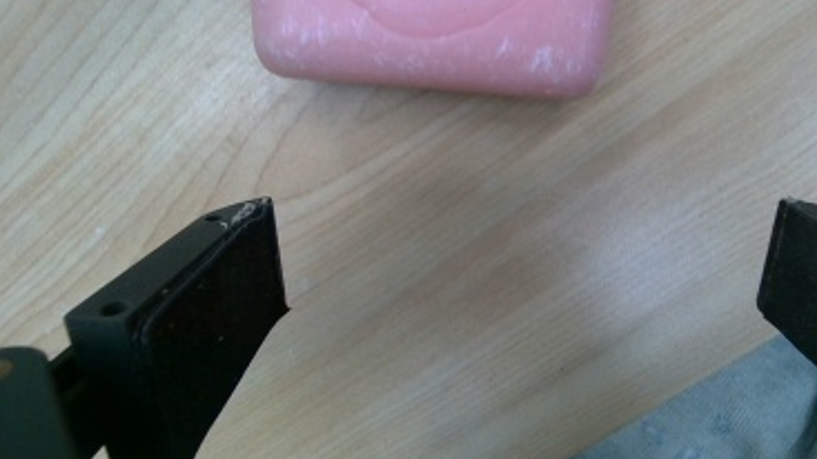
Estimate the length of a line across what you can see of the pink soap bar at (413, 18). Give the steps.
Actual span ≈ 7.3 cm
Edges: (252, 18), (608, 18)
Apparent span = 608 − 252 = 356 px
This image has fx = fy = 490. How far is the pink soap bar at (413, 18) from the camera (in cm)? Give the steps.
Distance = focal length × actual span ÷ apparent span = 490 × 7.3 ÷ 356 = 10.0 cm
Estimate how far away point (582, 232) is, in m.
0.139
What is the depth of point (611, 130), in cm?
13.2
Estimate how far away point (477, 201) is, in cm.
13.8
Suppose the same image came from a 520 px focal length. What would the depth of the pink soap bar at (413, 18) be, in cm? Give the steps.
Distance = focal length × actual span ÷ apparent span = 520 × 7.3 ÷ 356 = 10.7 cm
